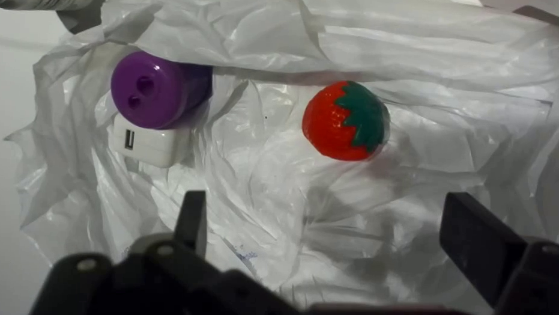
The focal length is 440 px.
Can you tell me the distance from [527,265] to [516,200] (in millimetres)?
144

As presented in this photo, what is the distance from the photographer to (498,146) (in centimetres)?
25.0

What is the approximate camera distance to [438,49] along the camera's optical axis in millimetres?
225

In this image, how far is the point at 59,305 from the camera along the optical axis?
0.090 metres

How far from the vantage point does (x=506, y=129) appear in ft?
0.797

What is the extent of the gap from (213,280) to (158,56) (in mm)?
180

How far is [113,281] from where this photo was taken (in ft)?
0.348

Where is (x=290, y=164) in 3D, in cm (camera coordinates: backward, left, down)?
(-29.6, -0.7, 0.5)

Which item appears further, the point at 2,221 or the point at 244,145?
the point at 2,221

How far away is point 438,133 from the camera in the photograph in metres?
0.260

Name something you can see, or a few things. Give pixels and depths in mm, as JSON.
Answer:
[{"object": "whitish plastic bag", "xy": [253, 23], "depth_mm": 219}, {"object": "white block", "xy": [150, 146], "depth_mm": 274}]

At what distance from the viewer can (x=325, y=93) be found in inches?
9.68

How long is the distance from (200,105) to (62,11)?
13.4cm

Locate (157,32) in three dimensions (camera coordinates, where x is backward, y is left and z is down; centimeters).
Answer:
(-23.5, 6.7, -6.9)

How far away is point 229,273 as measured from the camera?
98 millimetres

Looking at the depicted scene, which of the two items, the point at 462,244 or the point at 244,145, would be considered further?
the point at 244,145

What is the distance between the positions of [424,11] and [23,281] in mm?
433
